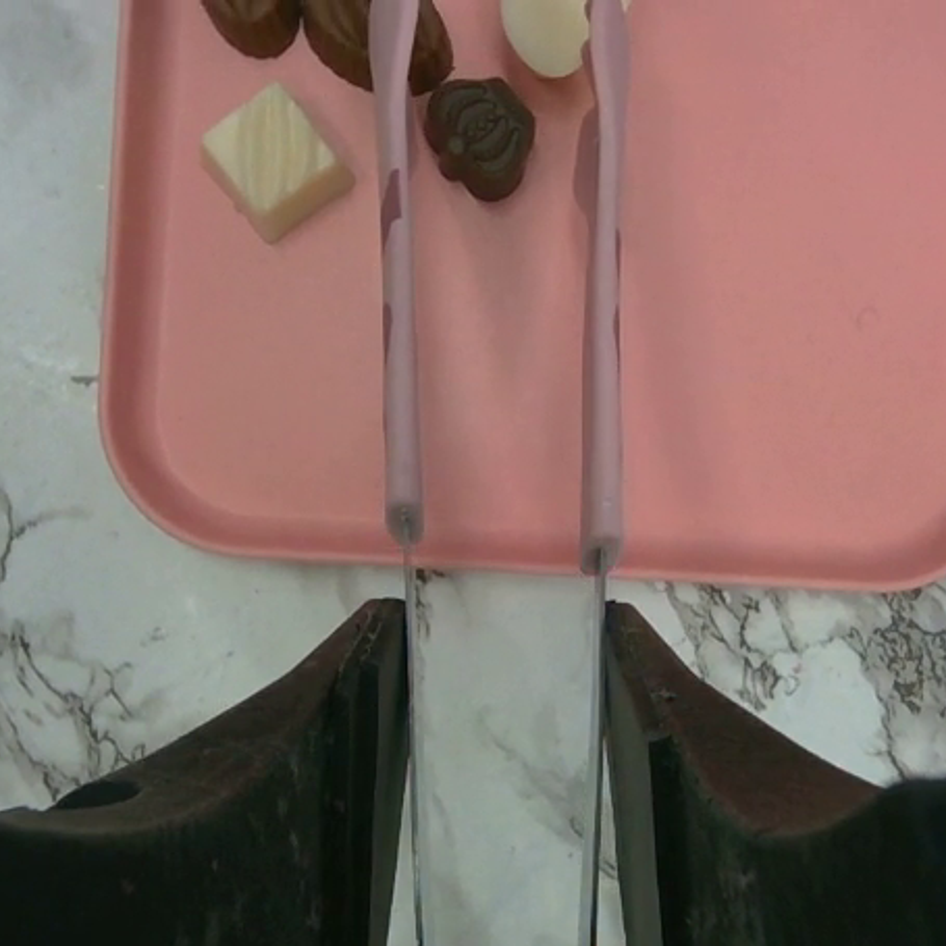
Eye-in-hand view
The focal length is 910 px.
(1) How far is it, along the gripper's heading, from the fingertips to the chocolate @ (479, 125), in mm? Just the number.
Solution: 119
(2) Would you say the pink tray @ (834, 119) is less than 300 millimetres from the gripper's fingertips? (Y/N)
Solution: Y
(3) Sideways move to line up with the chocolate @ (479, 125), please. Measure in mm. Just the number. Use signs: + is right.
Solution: -8
